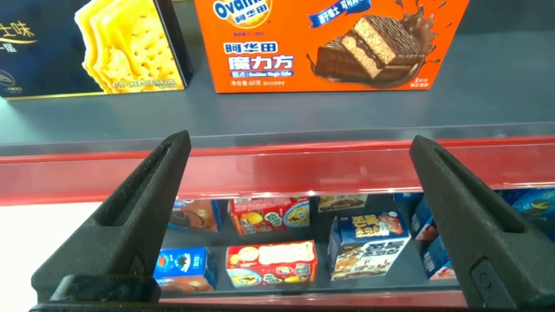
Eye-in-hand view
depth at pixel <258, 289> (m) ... 0.50
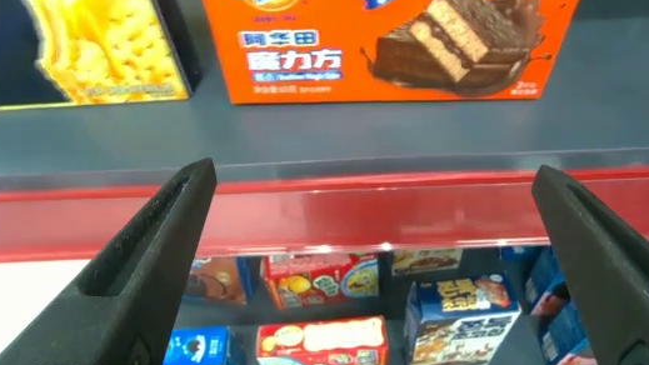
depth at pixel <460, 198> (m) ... 0.20
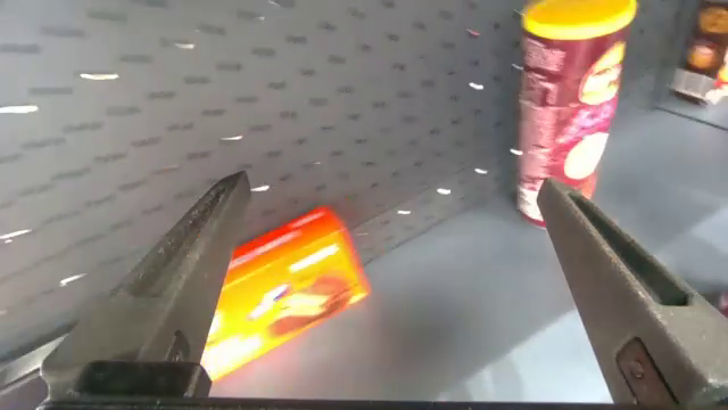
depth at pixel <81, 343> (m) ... 0.07
